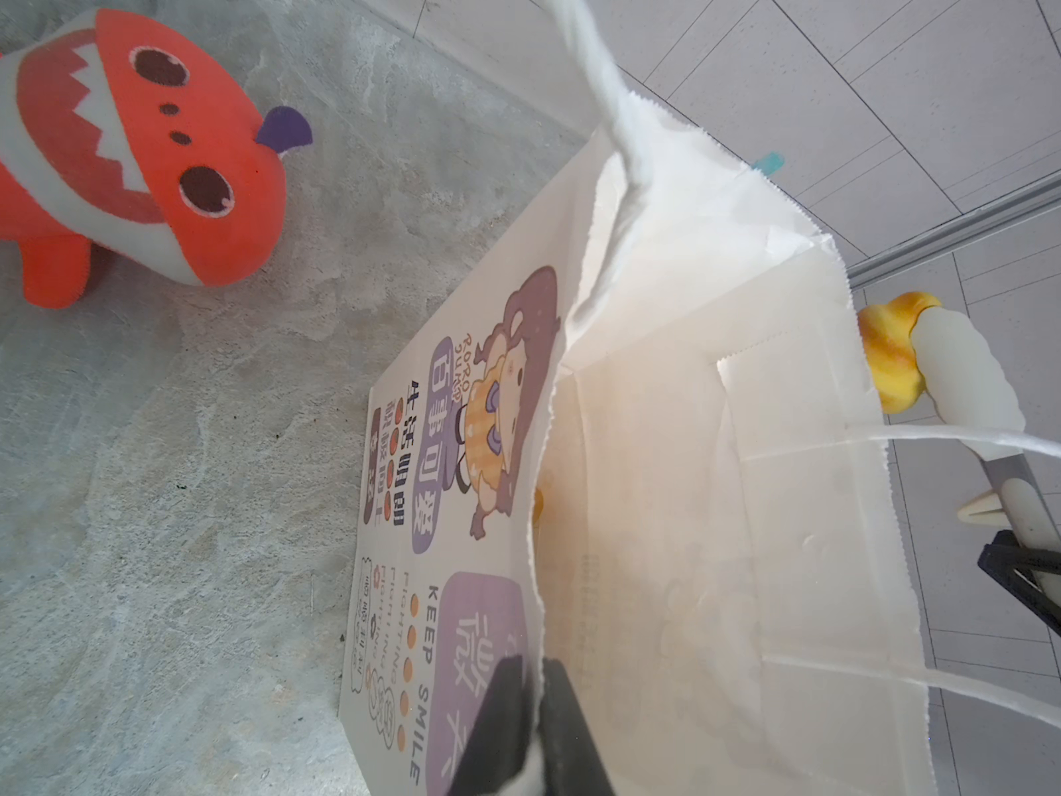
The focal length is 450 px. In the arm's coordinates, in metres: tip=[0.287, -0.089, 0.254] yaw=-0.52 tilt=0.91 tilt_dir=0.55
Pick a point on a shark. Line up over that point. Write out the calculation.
Shark: at (103, 151)
Where the gripper would land: (463, 643)
Error right in the image ≈ -0.135 m
Error up in the image ≈ 0.190 m
Image right, in the arm's axes = (cos(yaw), sin(yaw)) = (cos(-0.52), sin(-0.52)) = (0.868, -0.497)
Image up, in the arm's axes = (-sin(yaw), cos(yaw)) = (0.497, 0.868)
Move = error right · image right + error up · image up = -0.135 · (0.868, -0.497) + 0.190 · (0.497, 0.868) = (-0.023, 0.232) m
Goal = tip + move = (0.287, -0.089) + (-0.023, 0.232) = (0.264, 0.143) m
Distance to move = √((-0.023)² + 0.232²) = 0.233 m
Already lined up (within 0.02 m)? 0.233 ≥ 0.02, so no
